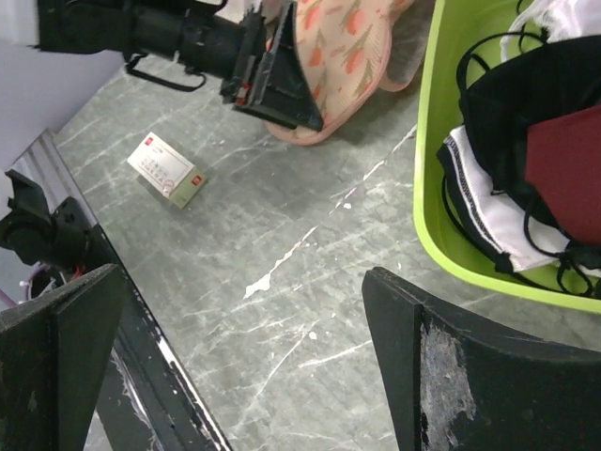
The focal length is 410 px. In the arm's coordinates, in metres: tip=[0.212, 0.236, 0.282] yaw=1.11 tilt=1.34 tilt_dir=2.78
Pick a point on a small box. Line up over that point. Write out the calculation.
Small box: at (169, 170)
Going straight down, the gripper lands at: (374, 360)
Error right in the image ~ -0.223 m
Error up in the image ~ 0.241 m
Image right, in the arm's axes = (cos(yaw), sin(yaw)) = (cos(1.11), sin(1.11)) = (0.445, 0.896)
Image up, in the arm's axes = (-sin(yaw), cos(yaw)) = (-0.896, 0.445)
Move = error right * image right + error up * image up = -0.223 * (0.445, 0.896) + 0.241 * (-0.896, 0.445) = (-0.315, -0.093) m
Goal = tip + move = (0.212, 0.236) + (-0.315, -0.093) = (-0.103, 0.143) m
Distance to move = sqrt((-0.315)**2 + (-0.093)**2) = 0.328 m
Lined up before the move (within 0.02 m)? 0.328 >= 0.02, so no
